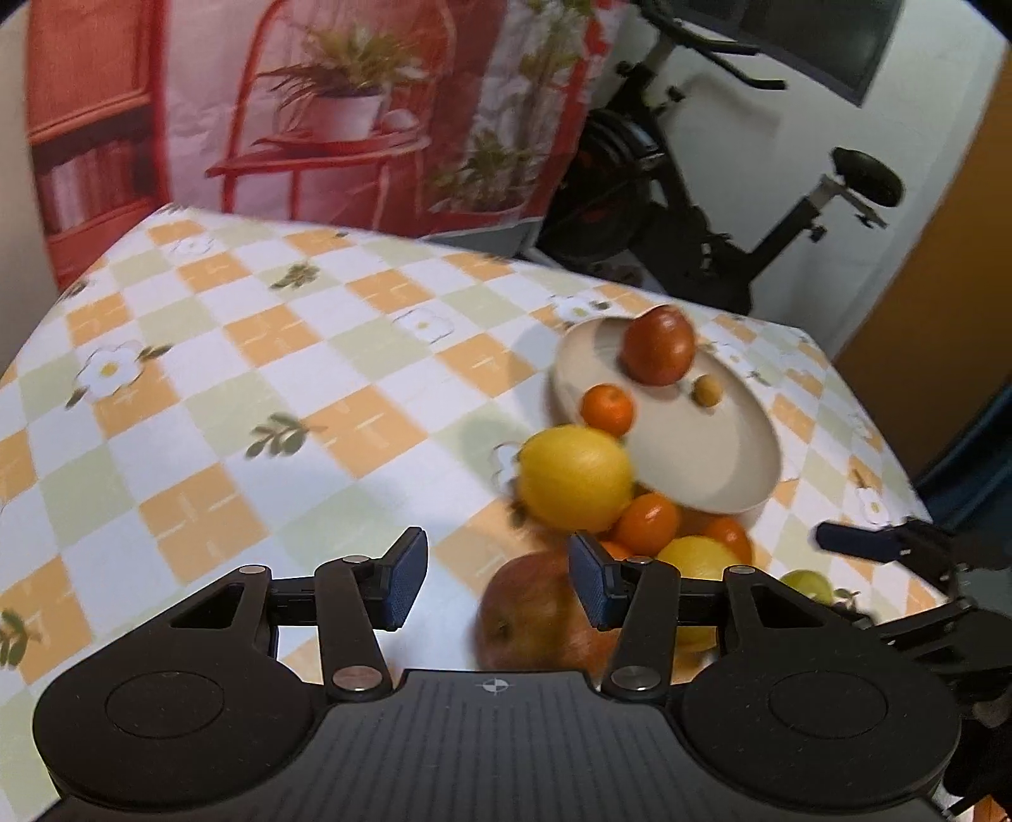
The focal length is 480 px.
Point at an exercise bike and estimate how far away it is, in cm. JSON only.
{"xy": [602, 212], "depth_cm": 127.0}
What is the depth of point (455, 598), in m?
0.219
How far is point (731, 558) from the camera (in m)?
0.215
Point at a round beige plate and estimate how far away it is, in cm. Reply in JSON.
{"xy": [715, 460], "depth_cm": 33.2}
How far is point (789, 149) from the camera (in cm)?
102.0
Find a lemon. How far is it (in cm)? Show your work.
Location: (574, 478)
Endpoints: (518, 475), (632, 481)
Size in pixels = √((632 − 518)² + (481 − 475)²) = 114 px
Actual size ≈ 5.9 cm
Distance from the camera = focal length × actual size / size in pixels = 480 × 5.9 / 114 = 24.8 cm
